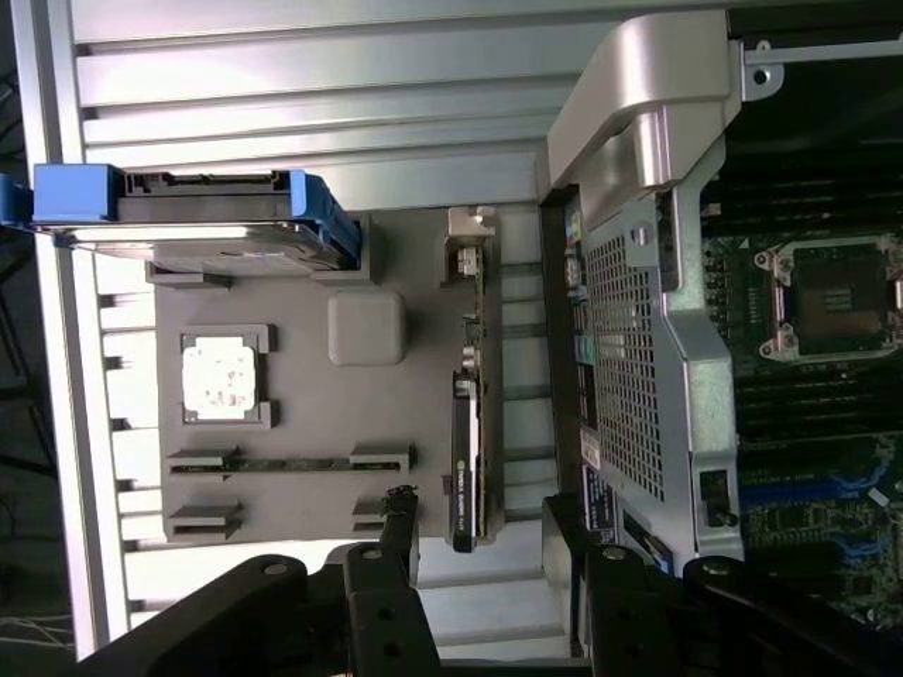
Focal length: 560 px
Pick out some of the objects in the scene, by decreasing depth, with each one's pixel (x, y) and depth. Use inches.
1. gray parts tray: [342, 437], 13.9 in
2. silver computer case: [639, 133], 7.8 in

